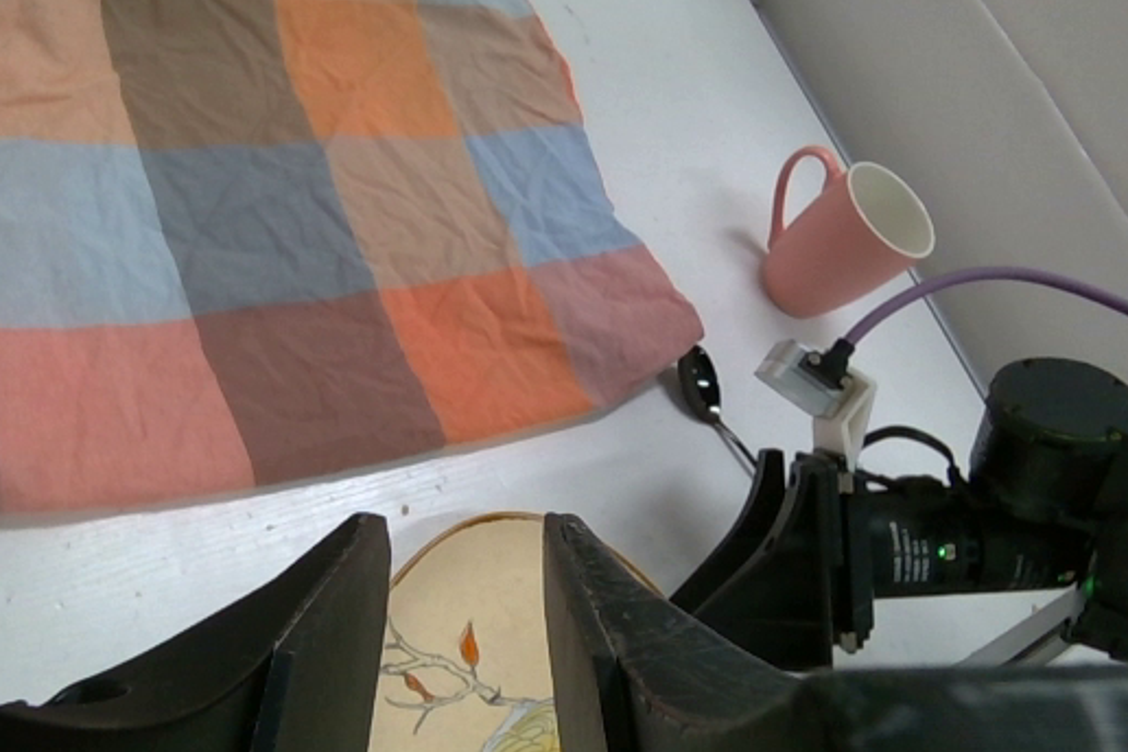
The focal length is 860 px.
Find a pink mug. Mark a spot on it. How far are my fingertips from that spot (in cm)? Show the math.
Where the fingertips would meet: pixel (460, 529), depth ~ 14.9 cm
Pink mug: pixel (864, 228), depth ~ 57.2 cm
Forward = object depth - fingertip depth = 57.2 - 14.9 = 42.3 cm
Right of the fingertips ~ 25.5 cm
Down from the fingertips ~ -15.6 cm
Straight-line distance = sqrt(forward**2 + right**2 + down**2) = sqrt(42.3**2 + 25.5**2 + (-15.6)**2) = 51.8 cm
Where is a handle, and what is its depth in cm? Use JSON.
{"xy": [825, 156], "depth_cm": 61.1}
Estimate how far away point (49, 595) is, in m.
0.347
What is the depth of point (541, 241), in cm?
53.7
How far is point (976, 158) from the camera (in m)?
0.766
